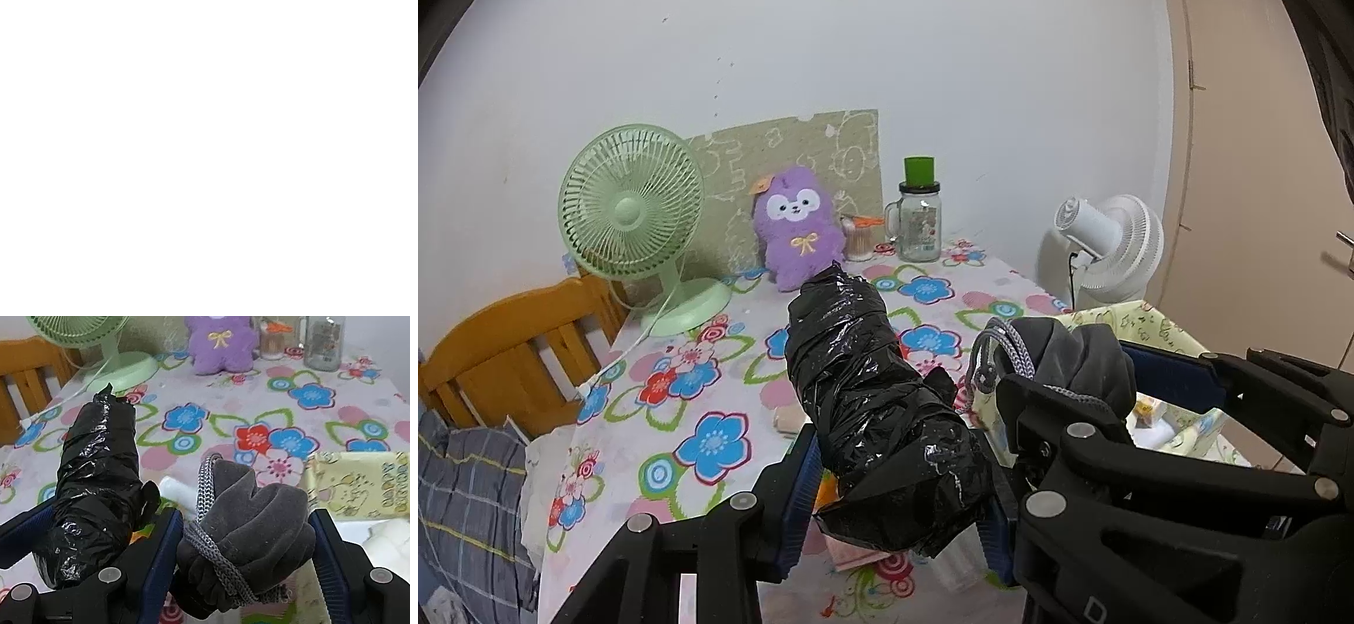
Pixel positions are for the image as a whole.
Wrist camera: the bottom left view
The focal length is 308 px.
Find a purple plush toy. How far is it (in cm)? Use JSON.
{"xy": [220, 326], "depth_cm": 56.5}
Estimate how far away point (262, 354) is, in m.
0.653
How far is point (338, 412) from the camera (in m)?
0.481
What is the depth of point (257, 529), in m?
0.105
